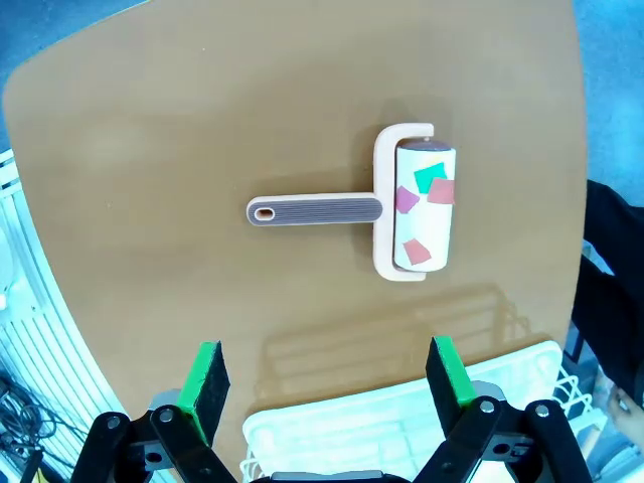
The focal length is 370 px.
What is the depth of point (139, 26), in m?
0.24
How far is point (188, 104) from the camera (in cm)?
27.2
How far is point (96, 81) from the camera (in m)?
0.25
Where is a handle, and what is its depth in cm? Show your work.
Location: (287, 210)
Edges: (246, 211), (381, 207)
Apparent span = sqrt((381 - 246)**2 + (211 - 207)**2) = 135 px
True span ~ 11.0 cm
Distance = focal length * true span / apparent span = 370 * 11.0 / 135 = 30.1 cm
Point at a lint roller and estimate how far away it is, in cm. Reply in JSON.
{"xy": [410, 203], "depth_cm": 27.7}
